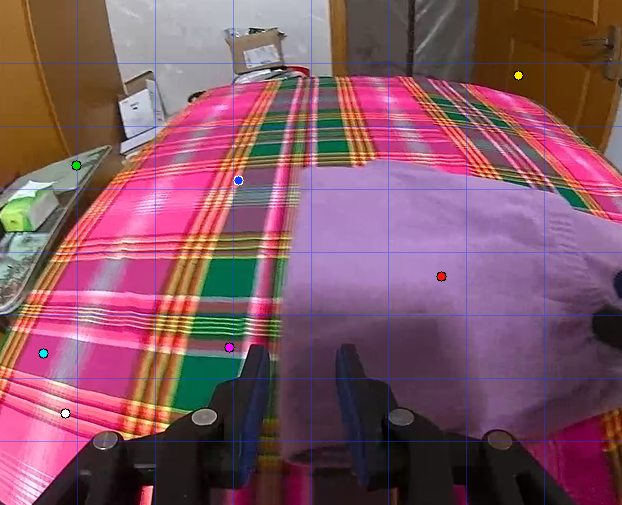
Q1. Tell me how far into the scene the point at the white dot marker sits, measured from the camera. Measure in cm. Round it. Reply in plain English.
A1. The image puts the point at the white dot marker at a depth of 14 centimeters.

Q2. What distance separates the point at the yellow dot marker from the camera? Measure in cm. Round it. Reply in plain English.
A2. From the look of it, the point at the yellow dot marker is 109 centimeters from the camera.

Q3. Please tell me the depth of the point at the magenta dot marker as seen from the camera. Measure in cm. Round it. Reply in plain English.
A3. The image puts the point at the magenta dot marker at a depth of 17 centimeters.

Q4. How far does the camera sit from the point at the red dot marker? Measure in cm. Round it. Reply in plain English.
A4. The camera is separated from the point at the red dot marker by 16 centimeters.

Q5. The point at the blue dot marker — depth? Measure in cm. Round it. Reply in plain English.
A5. Along the camera's viewing axis, the point at the blue dot marker is 31 centimeters out.

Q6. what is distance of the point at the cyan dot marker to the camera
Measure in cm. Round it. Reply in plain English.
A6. The point at the cyan dot marker has a depth from the camera of 16 centimeters.

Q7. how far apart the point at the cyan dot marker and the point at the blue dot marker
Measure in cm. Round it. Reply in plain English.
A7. The estimated distance from the point at the blue dot marker to the point at the cyan dot marker is 23 centimeters.

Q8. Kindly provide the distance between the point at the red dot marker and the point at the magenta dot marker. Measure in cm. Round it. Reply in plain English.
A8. Taking depth into account, the point at the red dot marker and the point at the magenta dot marker are 12 centimeters apart.

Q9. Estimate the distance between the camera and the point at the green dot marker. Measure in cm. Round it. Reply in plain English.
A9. The camera depth at the point at the green dot marker is 72 centimeters.

